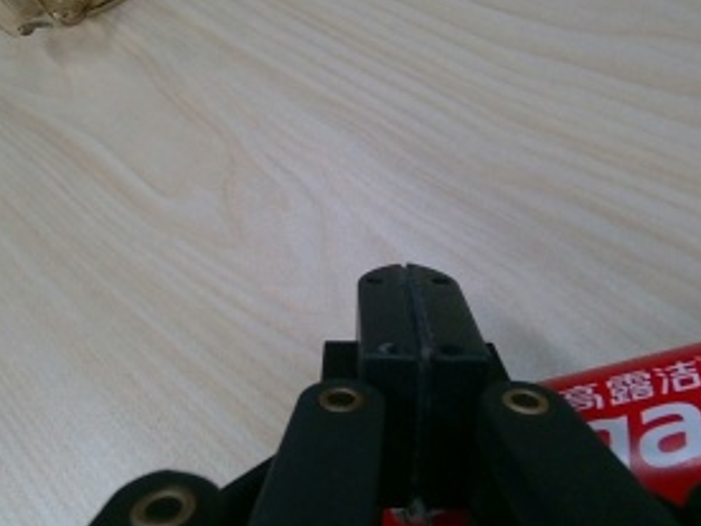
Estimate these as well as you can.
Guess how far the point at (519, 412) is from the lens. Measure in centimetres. 6.8
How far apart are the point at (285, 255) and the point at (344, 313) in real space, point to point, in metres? 0.026
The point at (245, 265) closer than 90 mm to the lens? Nope
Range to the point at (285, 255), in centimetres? 15.7
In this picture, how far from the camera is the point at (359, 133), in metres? 0.174
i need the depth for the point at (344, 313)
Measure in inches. 5.7
